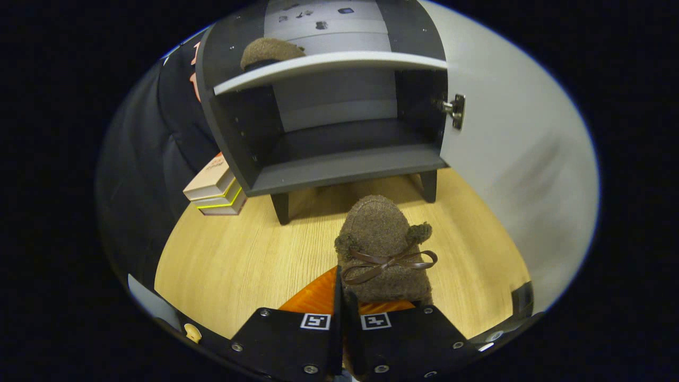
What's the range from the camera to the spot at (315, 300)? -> 0.09m or so.
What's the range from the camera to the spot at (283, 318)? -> 0.06m or so.
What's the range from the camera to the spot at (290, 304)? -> 0.08m or so.
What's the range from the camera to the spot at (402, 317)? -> 0.06m or so.
